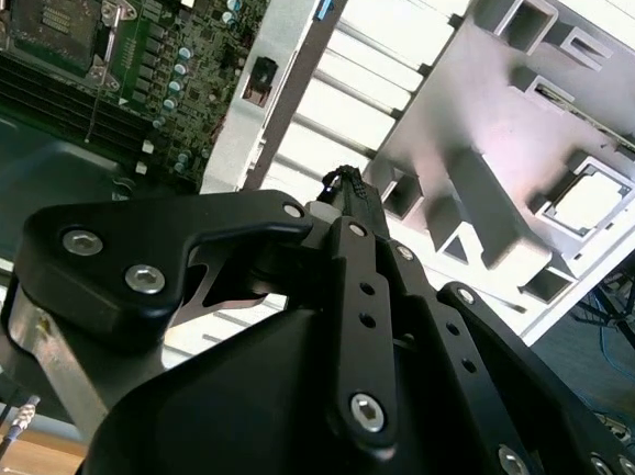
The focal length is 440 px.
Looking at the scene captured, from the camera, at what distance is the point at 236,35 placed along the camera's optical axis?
30.5cm

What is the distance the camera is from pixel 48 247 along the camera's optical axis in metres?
0.073

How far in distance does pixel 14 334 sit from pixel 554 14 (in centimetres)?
31.8

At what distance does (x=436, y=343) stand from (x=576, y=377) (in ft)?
6.480

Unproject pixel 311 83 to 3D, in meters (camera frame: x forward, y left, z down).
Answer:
(0.340, 0.005, -0.121)

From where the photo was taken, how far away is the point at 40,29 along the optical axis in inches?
12.04

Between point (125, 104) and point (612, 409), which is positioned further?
point (612, 409)

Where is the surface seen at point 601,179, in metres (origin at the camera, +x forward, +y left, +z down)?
(0.350, -0.233, -0.048)

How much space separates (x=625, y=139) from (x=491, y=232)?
164mm

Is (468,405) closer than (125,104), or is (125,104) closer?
(468,405)

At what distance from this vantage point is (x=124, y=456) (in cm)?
5.3

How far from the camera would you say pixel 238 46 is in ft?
1.011

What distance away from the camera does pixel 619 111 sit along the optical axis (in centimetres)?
33.4

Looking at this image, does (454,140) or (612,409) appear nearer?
(454,140)

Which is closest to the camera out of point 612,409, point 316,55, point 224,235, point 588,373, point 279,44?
point 224,235

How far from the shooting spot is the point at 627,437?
1.869 meters

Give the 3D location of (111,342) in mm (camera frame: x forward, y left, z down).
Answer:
(73, 35, 18)

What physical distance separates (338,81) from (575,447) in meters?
0.305

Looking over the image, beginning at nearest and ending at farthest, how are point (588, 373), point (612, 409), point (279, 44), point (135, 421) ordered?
point (135, 421) → point (279, 44) → point (588, 373) → point (612, 409)

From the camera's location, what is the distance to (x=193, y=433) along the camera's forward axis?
0.059 metres

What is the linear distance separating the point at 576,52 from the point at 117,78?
1.085 feet

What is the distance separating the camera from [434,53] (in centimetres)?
32.3
